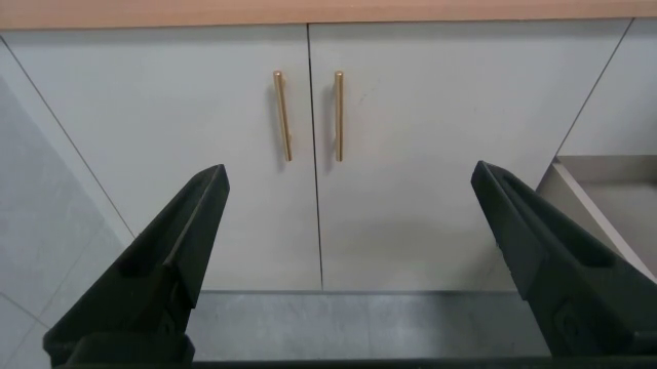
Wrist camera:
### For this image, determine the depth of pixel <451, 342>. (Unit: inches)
33.4

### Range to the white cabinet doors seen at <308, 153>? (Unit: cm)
54.1

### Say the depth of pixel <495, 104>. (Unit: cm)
48.1

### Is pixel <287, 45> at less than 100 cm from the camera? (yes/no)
yes

